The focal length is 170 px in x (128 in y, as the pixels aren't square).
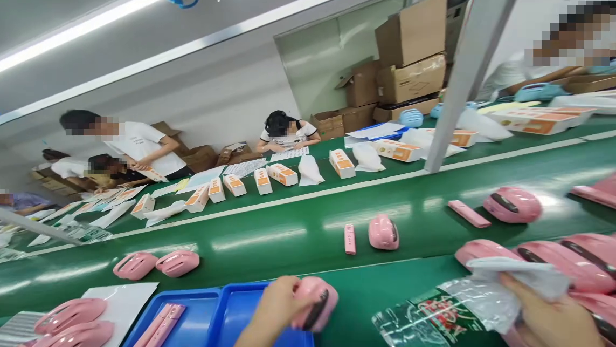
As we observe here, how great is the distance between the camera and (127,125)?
118.2 cm

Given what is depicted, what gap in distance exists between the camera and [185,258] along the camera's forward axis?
546mm

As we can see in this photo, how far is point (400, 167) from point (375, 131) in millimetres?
517

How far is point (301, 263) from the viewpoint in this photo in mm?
622

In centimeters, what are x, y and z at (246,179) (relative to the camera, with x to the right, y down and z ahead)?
(-40.8, 5.4, 106.8)

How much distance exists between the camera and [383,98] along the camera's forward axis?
100.57 inches

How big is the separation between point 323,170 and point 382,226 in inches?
22.66

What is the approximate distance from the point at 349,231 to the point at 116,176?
2553 mm

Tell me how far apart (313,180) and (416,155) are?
546mm

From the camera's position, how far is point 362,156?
1.023 meters

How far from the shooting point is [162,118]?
2.911 meters

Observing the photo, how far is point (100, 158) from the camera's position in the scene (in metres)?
1.444

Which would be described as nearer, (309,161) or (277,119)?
(309,161)

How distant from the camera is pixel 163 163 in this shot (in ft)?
4.514

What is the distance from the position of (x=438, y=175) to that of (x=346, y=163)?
0.417 meters

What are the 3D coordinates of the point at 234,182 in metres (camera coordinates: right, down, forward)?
(-0.451, 0.077, 0.978)

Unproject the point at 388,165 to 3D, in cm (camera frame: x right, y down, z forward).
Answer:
(40.7, -5.3, 94.1)

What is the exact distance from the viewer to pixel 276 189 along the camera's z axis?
0.945 m

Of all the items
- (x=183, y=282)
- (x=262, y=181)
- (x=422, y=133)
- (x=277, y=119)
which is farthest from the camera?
(x=277, y=119)

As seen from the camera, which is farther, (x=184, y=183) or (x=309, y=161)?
(x=184, y=183)

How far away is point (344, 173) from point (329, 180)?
0.097 meters

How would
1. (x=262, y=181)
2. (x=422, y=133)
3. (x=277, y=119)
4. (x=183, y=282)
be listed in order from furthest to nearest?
(x=277, y=119)
(x=422, y=133)
(x=262, y=181)
(x=183, y=282)

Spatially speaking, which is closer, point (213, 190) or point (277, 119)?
point (213, 190)
